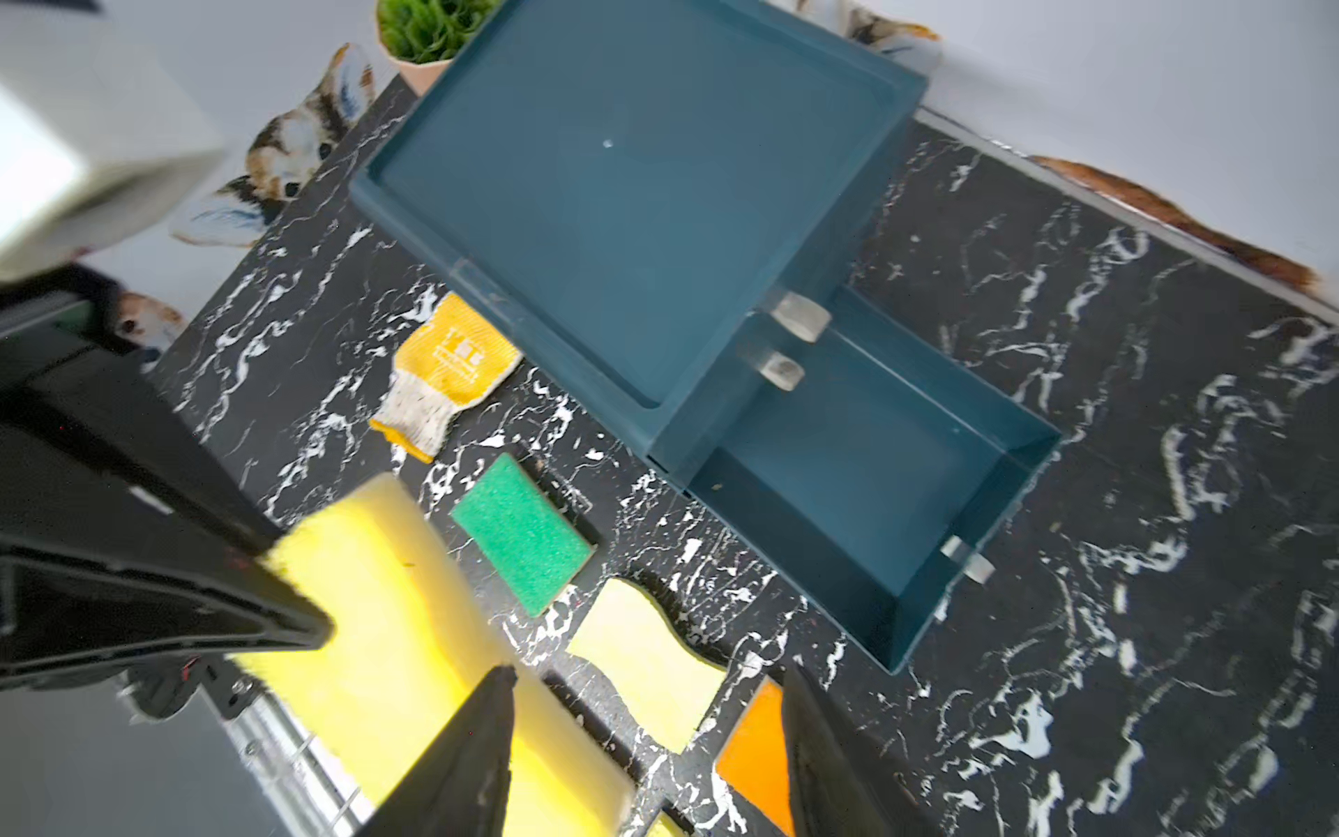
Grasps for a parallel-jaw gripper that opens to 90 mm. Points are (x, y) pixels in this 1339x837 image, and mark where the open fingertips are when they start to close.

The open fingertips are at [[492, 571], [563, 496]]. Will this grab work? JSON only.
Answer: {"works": true}

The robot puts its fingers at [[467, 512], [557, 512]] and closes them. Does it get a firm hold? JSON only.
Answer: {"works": false, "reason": "too_narrow"}

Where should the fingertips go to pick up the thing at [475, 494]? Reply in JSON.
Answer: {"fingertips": [[491, 572], [562, 492]]}

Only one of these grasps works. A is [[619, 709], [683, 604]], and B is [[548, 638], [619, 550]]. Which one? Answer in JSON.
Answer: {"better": "A", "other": "slips"}

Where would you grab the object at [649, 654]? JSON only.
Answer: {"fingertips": [[615, 704], [681, 604]]}

